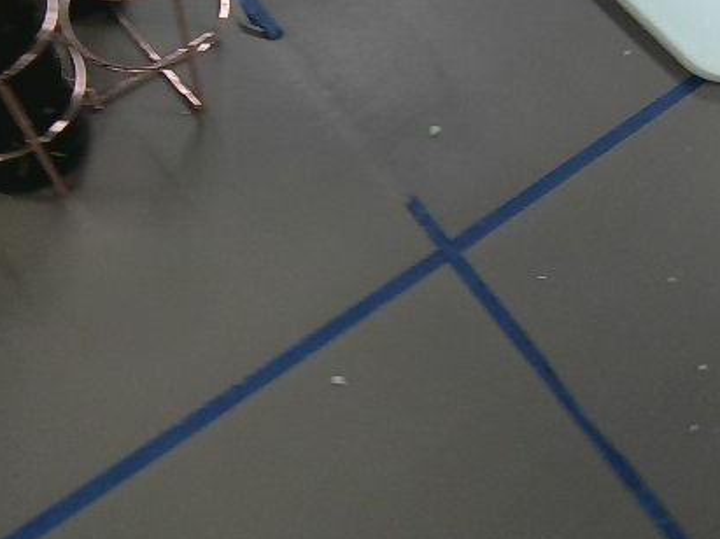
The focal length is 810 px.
camera proximity the spot at (2, 270) vs the spot at (445, 9): the spot at (2, 270)
real distance the spot at (70, 315) to the spot at (2, 270): 0.043 m
the spot at (228, 291) depth (from camera): 0.434 m
Distance (the spot at (538, 268), the spot at (445, 9)): 0.183 m
the spot at (489, 312) camera range: 0.446 m
the spot at (538, 268) depth: 0.457 m
camera-to-spot at (70, 315) distance: 0.421 m
